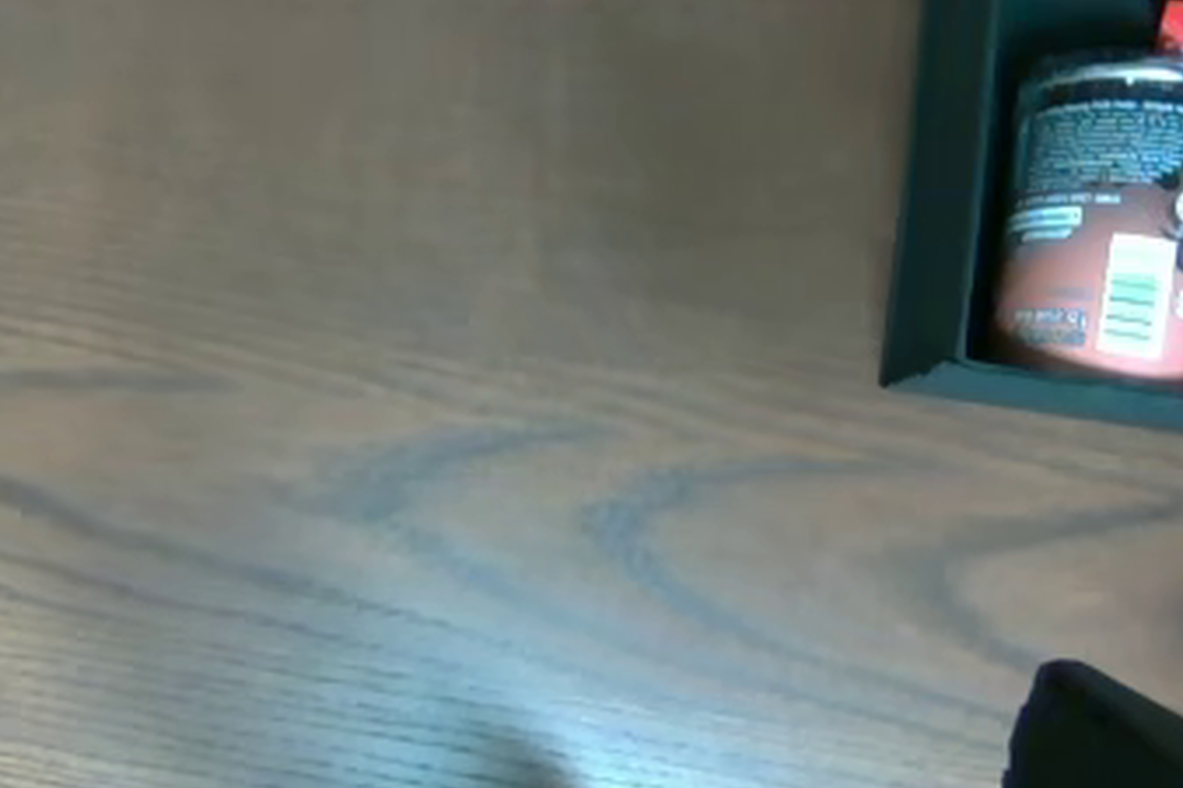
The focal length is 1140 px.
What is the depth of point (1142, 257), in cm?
34.1
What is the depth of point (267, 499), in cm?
43.5
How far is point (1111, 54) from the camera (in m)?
0.36
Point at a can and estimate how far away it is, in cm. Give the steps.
Pixel: (1125, 120)
Edge pixels: (1097, 369), (1136, 57)
Apparent span = √((1136 − 1097)² + (369 − 57)²) = 314 px
Actual span ≈ 9.9 cm
Distance from the camera = focal length × actual span / apparent span = 1140 × 9.9 / 314 = 35.9 cm
